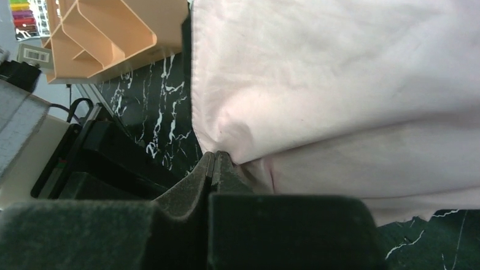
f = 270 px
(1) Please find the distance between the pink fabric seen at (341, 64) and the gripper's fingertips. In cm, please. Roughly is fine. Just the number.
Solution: 8
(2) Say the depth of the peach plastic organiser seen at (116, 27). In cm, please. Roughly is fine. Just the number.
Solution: 31
